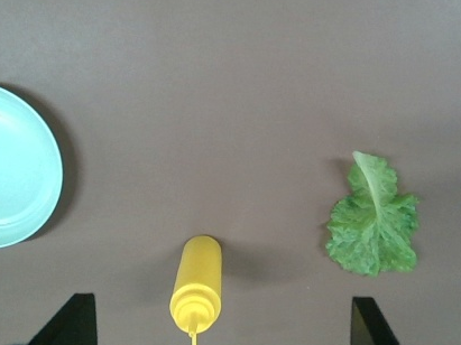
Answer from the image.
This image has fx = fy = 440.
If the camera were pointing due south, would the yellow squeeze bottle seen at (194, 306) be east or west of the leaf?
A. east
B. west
A
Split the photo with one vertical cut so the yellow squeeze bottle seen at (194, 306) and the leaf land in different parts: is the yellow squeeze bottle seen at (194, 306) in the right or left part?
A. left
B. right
A
